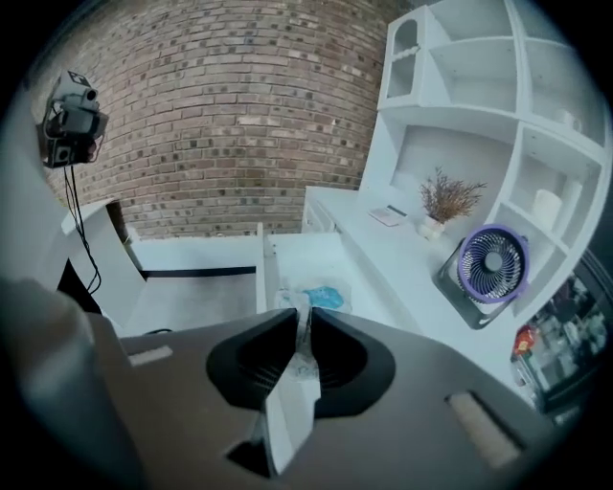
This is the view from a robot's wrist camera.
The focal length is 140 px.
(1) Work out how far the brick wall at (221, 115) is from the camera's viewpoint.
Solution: Around 55.5 centimetres.
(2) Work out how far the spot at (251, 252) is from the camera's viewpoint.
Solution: Around 108.6 centimetres.
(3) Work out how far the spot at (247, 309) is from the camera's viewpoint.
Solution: Around 91.3 centimetres.
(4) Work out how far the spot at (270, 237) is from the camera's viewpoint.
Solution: Around 44.2 centimetres.
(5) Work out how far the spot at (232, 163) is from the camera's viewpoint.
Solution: Around 72.1 centimetres.
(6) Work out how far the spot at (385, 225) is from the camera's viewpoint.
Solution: Around 50.9 centimetres.
